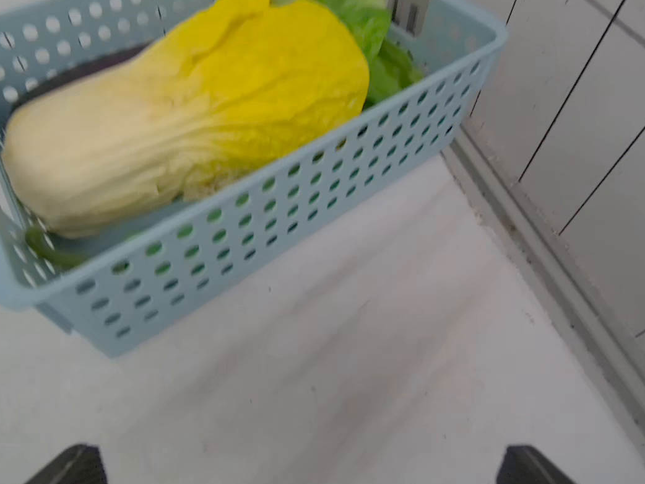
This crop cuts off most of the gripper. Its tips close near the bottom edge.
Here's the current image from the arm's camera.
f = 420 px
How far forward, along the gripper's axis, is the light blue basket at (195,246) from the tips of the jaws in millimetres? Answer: 112 millimetres
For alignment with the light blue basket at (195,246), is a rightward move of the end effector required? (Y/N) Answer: N
